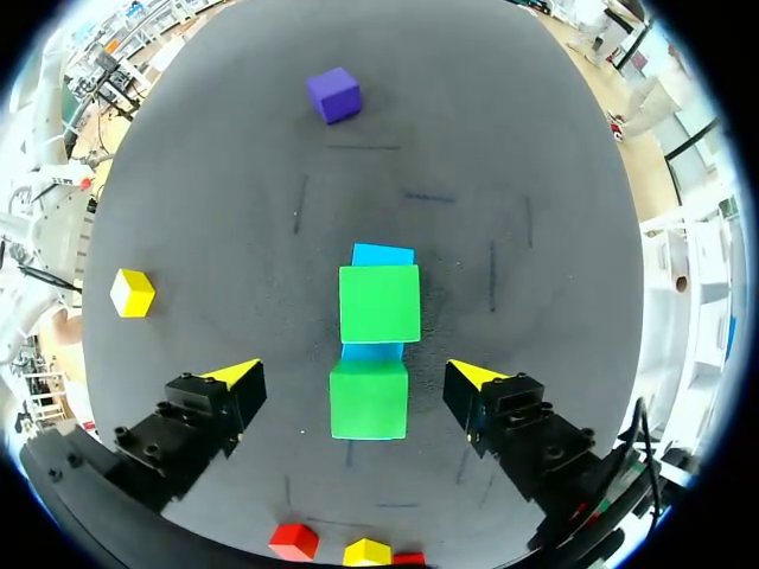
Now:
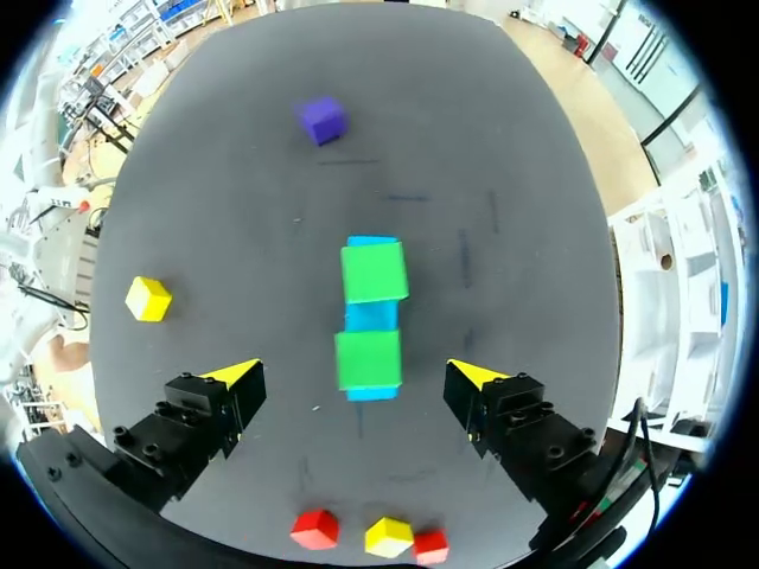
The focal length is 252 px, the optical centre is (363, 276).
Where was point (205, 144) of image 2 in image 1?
[204, 121]
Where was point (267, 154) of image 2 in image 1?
[268, 133]
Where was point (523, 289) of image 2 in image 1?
[550, 314]
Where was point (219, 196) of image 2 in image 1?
[212, 179]
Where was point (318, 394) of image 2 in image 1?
[306, 417]
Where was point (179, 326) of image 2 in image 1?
[163, 323]
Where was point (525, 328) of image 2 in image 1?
[546, 359]
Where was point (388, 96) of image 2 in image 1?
[412, 75]
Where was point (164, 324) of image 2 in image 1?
[147, 320]
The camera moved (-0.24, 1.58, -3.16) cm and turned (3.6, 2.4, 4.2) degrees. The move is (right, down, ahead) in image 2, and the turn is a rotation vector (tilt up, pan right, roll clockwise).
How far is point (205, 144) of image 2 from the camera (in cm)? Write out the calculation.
Same point in image 1: (204, 121)
Lens distortion: too large to triangulate
Depth ~ 21.8 cm
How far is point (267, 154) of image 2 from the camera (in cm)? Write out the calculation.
Same point in image 1: (268, 133)
Lens distortion: too large to triangulate
Depth ~ 20.8 cm
